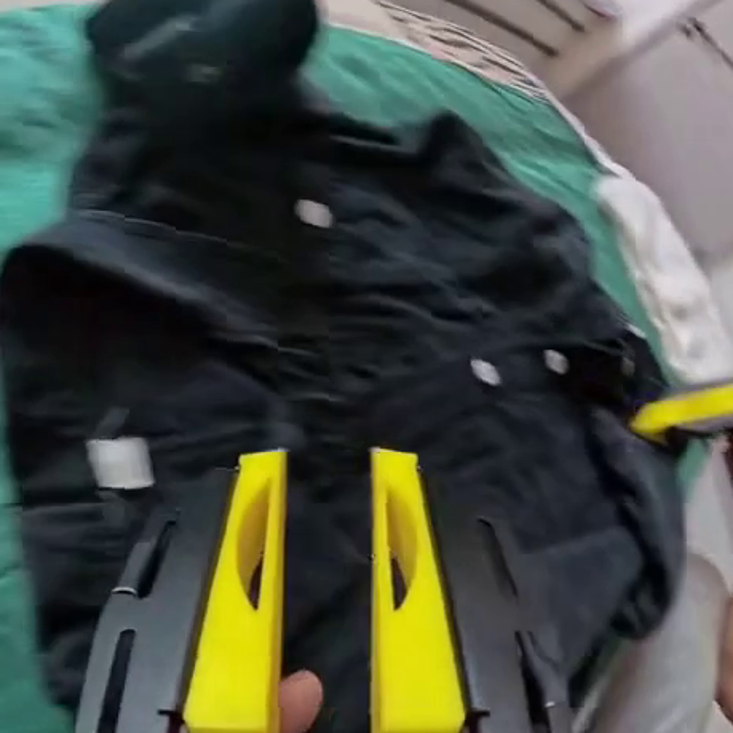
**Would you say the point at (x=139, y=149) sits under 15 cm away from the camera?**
Nope

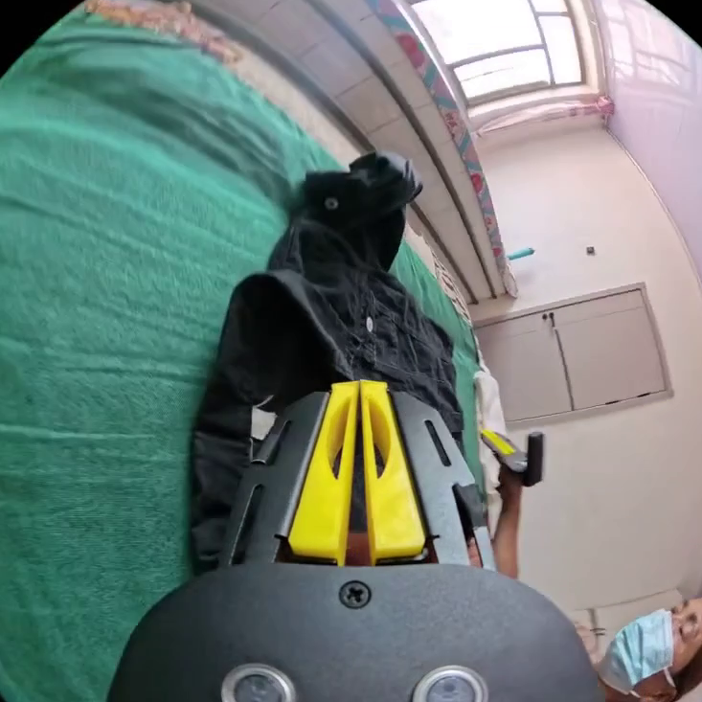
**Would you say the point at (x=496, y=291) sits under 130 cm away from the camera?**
Nope

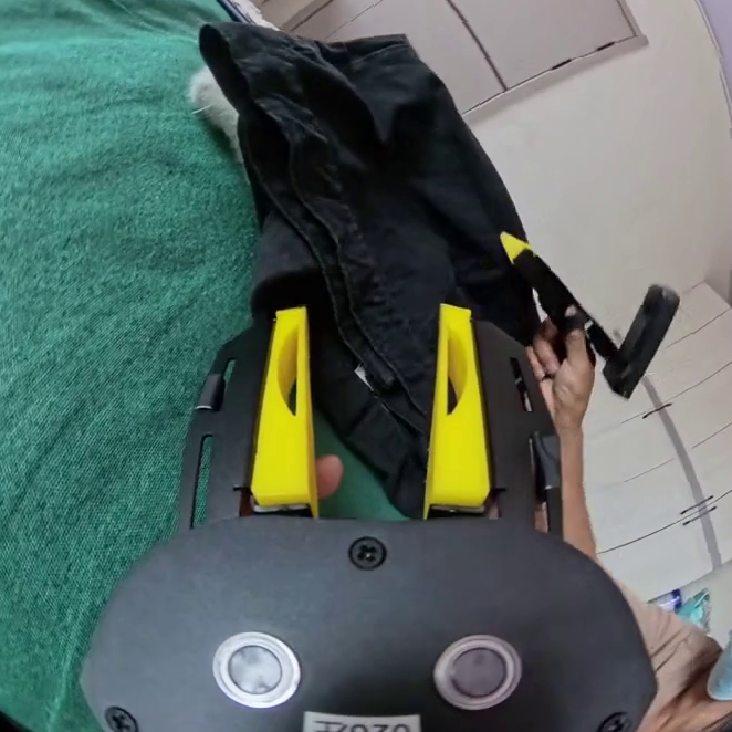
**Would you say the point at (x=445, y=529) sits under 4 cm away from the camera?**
Nope

